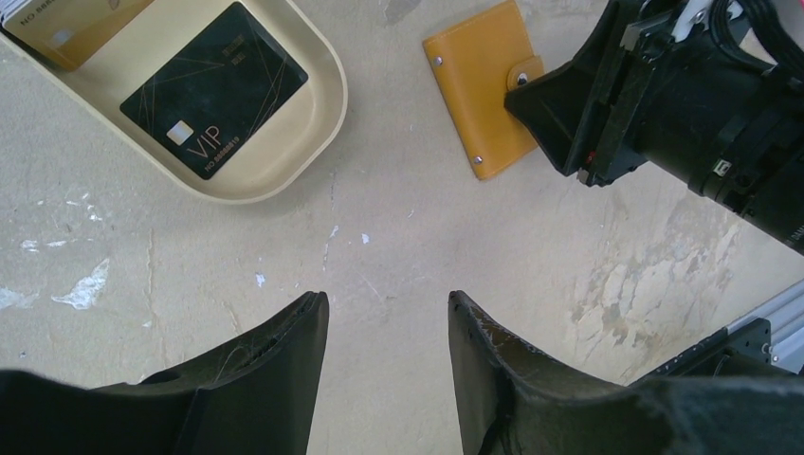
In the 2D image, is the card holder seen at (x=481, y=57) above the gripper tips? yes
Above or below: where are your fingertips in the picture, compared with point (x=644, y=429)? above
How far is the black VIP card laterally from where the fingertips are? 0.097 m left
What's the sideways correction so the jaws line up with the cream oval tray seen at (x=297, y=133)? 0.059 m left
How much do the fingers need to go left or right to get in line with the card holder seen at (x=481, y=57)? 0.057 m right
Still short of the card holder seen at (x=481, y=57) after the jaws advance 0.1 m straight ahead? yes
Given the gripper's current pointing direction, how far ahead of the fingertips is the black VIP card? 0.124 m
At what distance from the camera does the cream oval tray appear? 0.246 m
